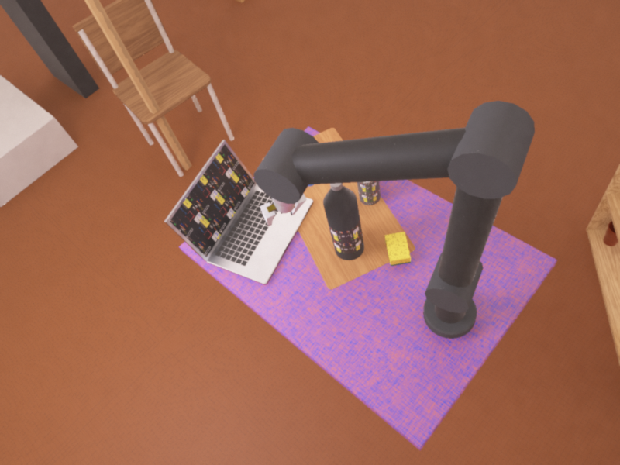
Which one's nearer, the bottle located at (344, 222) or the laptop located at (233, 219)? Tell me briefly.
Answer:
Going with the bottle.
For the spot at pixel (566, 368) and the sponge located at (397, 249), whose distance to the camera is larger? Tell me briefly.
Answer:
The more distant is the spot at pixel (566, 368).
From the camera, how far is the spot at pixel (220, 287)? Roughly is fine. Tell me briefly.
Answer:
The depth is 250 centimeters.
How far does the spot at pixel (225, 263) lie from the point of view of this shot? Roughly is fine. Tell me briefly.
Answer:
Looks like 151 centimeters.
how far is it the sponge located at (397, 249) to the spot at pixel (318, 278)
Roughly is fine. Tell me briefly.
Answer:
Around 24 centimeters, point to point.
